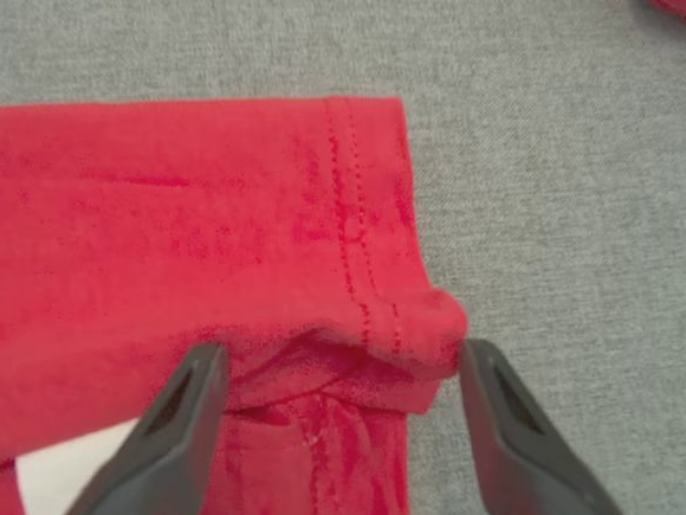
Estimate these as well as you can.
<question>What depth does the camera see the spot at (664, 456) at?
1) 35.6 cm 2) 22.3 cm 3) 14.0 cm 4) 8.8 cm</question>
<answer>3</answer>
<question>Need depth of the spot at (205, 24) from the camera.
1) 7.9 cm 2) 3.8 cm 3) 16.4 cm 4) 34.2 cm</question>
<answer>3</answer>
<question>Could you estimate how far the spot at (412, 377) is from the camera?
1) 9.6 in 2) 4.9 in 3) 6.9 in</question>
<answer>2</answer>
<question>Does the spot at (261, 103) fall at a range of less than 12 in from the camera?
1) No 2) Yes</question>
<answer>2</answer>
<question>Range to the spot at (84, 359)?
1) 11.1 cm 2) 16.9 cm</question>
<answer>1</answer>
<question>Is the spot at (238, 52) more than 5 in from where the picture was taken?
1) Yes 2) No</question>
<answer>1</answer>
